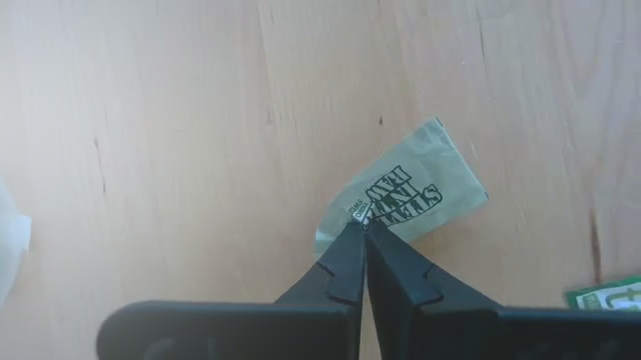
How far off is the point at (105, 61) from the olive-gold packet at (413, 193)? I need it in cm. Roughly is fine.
11 cm
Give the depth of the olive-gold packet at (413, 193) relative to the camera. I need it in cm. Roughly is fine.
10 cm
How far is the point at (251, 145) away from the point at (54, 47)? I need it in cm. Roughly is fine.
7 cm
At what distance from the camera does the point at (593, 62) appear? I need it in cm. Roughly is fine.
9 cm
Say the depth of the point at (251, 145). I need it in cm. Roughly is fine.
10 cm
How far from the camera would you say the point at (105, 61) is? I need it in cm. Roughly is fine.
10 cm
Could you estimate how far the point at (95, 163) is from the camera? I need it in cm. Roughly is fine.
10 cm
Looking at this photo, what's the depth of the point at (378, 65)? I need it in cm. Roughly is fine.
10 cm
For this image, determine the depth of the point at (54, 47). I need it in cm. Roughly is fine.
10 cm
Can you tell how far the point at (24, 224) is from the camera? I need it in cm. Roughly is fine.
10 cm
